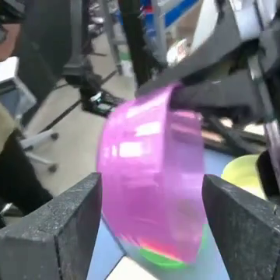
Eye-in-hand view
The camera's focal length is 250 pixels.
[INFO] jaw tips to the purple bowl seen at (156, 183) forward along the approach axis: 0.022m
